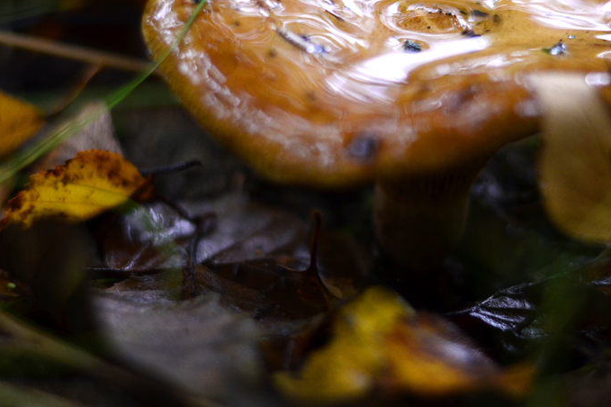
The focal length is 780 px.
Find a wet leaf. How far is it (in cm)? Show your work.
Position in the image: (80, 188)
Opposite edges: (6, 210), (148, 179)
Span in the image = sqrt((148 - 6)**2 + (210 - 179)**2) = 145 px
True span ~ 2.3 cm
Distance = focal length * true span / span in the image = 780 * 2.3 / 145 = 12.4 cm
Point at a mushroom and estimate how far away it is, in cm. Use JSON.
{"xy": [404, 49], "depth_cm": 10.9}
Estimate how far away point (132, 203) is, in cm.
12.8
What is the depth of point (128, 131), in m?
0.162
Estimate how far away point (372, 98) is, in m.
0.098
